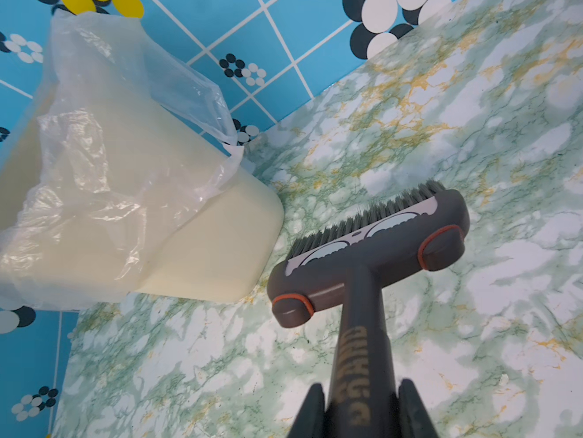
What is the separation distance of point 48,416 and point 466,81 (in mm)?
1052

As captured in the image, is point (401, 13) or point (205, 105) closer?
point (205, 105)

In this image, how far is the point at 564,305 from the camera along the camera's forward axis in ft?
0.722

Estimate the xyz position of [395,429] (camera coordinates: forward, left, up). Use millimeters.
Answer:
(70, -27, -50)

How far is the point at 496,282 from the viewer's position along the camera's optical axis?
0.861 ft

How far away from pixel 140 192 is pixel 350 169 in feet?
0.866

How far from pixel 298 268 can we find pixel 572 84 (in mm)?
360

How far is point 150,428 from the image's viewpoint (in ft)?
1.716

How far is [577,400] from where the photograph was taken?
0.641 ft

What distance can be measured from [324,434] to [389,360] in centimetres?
3.2

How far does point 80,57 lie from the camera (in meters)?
0.275

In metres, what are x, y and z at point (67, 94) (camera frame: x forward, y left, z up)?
(0.271, 0.163, 0.088)

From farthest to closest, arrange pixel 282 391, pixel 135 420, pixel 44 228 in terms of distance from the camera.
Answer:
1. pixel 135 420
2. pixel 282 391
3. pixel 44 228

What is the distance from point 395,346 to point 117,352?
1.905ft

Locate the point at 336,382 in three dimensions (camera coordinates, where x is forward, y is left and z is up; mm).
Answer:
(87, -14, -46)

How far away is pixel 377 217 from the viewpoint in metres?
0.190

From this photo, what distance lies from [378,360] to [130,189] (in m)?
0.276

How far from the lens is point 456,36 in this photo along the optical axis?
0.399 m

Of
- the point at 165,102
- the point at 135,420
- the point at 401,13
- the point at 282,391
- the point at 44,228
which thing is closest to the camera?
the point at 44,228

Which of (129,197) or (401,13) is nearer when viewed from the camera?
(129,197)

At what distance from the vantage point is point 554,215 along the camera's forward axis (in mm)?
247

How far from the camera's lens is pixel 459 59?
1.250 feet

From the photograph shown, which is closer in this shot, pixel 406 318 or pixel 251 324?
pixel 406 318
